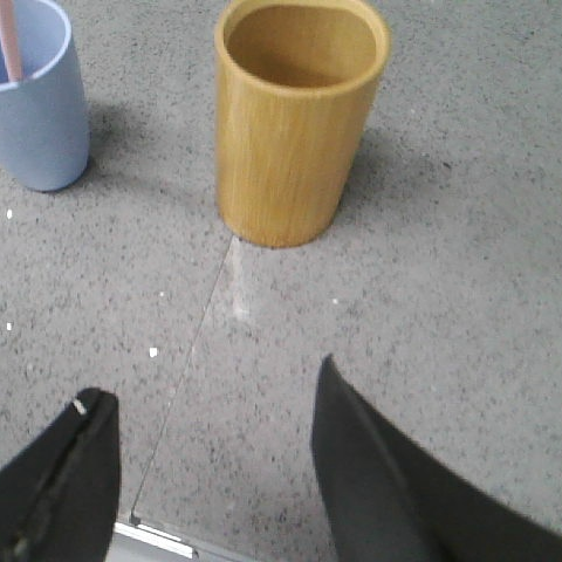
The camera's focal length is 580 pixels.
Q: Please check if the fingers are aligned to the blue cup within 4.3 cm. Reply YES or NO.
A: NO
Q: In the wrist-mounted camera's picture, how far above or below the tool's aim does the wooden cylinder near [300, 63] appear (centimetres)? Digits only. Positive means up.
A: 6.4
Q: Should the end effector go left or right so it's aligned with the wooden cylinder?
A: right
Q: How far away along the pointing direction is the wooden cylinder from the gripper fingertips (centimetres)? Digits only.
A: 24.8
